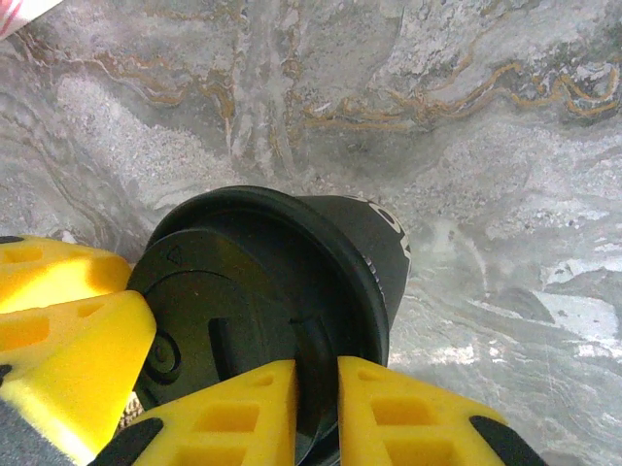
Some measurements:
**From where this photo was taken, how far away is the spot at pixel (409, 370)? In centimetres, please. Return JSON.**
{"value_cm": 21.3}

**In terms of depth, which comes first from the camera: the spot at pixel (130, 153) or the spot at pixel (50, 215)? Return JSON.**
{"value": "spot at pixel (130, 153)"}

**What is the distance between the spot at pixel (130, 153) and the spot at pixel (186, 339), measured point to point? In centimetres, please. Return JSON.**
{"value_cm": 20.8}

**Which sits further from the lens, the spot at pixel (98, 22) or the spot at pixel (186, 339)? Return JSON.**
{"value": "spot at pixel (98, 22)"}

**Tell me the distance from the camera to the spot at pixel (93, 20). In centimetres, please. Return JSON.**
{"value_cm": 26.1}

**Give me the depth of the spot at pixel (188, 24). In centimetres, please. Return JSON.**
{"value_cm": 22.9}

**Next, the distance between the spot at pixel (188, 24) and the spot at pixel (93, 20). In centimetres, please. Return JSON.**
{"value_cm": 8.5}

